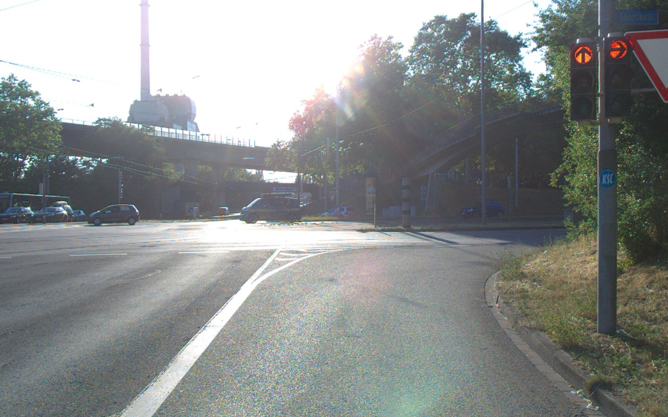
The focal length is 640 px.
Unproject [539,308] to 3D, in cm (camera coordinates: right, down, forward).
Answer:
(274, 128, 858)

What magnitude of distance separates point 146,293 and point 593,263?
8.03m

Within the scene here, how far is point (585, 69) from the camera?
692 cm

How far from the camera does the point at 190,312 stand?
897cm

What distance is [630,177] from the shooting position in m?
10.2

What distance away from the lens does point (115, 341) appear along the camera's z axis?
7.12 meters

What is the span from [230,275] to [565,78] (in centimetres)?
755

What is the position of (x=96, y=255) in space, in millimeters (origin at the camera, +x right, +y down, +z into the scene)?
(-6681, 1252, 18238)

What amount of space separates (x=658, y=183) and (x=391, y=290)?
14.9 ft

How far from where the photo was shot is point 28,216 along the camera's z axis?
59848 mm

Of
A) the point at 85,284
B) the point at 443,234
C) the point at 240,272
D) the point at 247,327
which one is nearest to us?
the point at 247,327

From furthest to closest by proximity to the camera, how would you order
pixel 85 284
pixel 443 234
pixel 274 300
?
pixel 443 234, pixel 85 284, pixel 274 300

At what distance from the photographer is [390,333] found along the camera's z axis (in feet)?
25.2

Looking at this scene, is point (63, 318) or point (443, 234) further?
point (443, 234)

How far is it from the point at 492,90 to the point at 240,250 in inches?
2234

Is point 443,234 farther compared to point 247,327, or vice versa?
point 443,234

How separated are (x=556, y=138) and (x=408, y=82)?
18.7 m

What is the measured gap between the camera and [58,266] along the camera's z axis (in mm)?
15223

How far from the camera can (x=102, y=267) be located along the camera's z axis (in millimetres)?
14859

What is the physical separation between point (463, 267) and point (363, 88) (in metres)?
64.8

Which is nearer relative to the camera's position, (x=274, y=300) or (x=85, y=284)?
(x=274, y=300)

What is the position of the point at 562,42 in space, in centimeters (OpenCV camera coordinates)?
(378, -262, 1060)

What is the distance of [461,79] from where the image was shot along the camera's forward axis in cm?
7329
